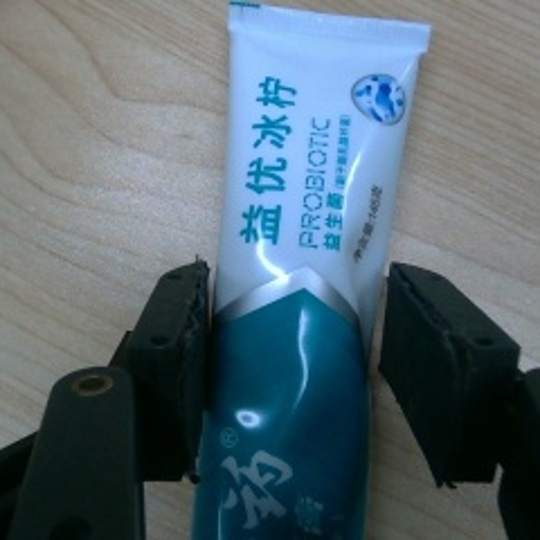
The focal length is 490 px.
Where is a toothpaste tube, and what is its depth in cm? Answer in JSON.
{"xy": [325, 68], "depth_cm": 10.6}
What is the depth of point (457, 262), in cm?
11.2
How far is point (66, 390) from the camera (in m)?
0.06
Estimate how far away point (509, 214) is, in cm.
11.3
